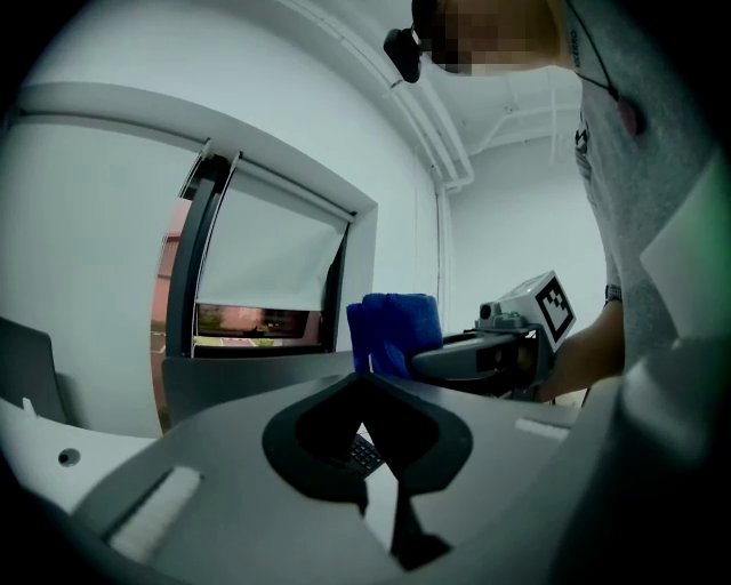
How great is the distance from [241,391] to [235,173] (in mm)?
840

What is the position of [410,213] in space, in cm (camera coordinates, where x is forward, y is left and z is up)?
(125.6, -36.4, 61.1)

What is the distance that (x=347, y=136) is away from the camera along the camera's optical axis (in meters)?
0.766

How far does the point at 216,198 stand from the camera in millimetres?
534

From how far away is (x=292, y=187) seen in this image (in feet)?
2.374

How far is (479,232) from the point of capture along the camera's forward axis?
1628mm

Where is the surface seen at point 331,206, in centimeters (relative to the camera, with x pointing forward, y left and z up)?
(89.2, 17.8, 47.1)

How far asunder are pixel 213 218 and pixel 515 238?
2.318m

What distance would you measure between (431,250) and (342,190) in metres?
1.057

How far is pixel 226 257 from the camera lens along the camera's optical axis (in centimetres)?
62.1

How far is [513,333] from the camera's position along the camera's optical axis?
4.93 inches

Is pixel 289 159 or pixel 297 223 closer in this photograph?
pixel 289 159

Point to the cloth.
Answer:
(393, 329)

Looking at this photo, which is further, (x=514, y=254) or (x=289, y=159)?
(x=514, y=254)

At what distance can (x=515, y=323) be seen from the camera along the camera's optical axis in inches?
4.98

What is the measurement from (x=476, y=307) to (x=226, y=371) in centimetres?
194.8

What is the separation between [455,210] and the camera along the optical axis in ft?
5.980
